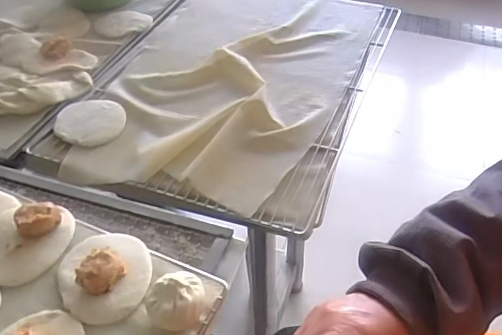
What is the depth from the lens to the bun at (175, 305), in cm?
44.0
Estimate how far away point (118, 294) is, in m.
0.458
